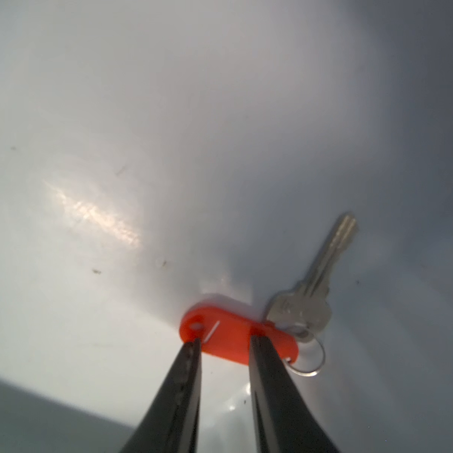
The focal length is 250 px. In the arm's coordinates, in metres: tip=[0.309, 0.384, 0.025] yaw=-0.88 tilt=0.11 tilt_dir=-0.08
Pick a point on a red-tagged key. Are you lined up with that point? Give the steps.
Red-tagged key: pixel (225, 331)
Where the gripper would land: (233, 352)
Offset right in the image: about -0.003 m
Offset up in the image: about 0.010 m
Image right, in the arm's axes = (cos(yaw), sin(yaw)) = (cos(-0.88), sin(-0.88)) = (0.637, -0.771)
Image up, in the arm's axes = (-sin(yaw), cos(yaw)) = (0.771, 0.637)
Move = offset right * image right + offset up * image up = -0.003 * (0.637, -0.771) + 0.010 * (0.771, 0.637) = (0.006, 0.009) m
New position = tip + move = (0.309, 0.384) + (0.006, 0.009) = (0.315, 0.393) m
Distance to move = sqrt(0.006^2 + 0.009^2) = 0.011 m
Lined up (within 0.02 m)? 0.011 < 0.02, so yes
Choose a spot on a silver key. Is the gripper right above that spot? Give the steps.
Silver key: pixel (298, 307)
Where the gripper would land: (233, 352)
Offset right in the image: about 0.024 m
Offset up in the image: about 0.019 m
Image right, in the arm's axes = (cos(yaw), sin(yaw)) = (cos(-0.88), sin(-0.88)) = (0.637, -0.771)
Image up, in the arm's axes = (-sin(yaw), cos(yaw)) = (0.771, 0.637)
Move = offset right * image right + offset up * image up = 0.024 * (0.637, -0.771) + 0.019 * (0.771, 0.637) = (0.030, -0.006) m
New position = tip + move = (0.309, 0.384) + (0.030, -0.006) = (0.339, 0.378) m
Distance to move = sqrt(0.030^2 + (-0.006)^2) = 0.031 m
Lined up (within 0.02 m)? 0.031 >= 0.02, so no
